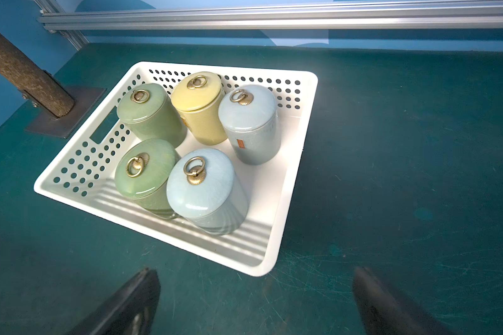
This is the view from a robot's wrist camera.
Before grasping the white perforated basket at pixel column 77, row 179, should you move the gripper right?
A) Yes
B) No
B
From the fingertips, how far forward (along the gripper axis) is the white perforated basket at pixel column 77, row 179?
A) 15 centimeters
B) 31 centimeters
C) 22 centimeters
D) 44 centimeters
C
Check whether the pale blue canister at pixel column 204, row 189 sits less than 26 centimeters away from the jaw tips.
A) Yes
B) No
A
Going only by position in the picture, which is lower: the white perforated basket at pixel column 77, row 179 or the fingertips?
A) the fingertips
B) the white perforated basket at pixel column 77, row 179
A
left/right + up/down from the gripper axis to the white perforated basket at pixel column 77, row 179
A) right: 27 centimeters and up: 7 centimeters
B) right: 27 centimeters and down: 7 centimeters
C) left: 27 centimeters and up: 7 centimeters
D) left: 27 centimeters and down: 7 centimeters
D
